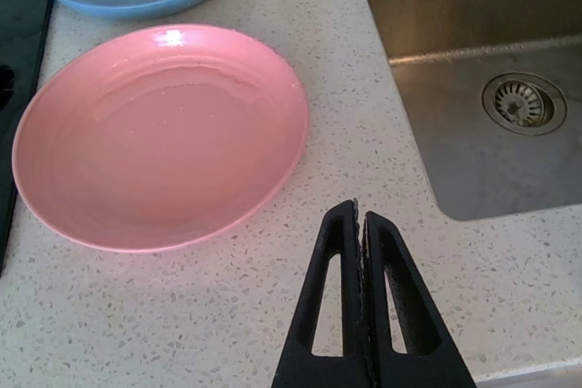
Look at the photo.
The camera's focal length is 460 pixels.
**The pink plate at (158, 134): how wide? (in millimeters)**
204 millimeters

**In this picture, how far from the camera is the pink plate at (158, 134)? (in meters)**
0.346 meters

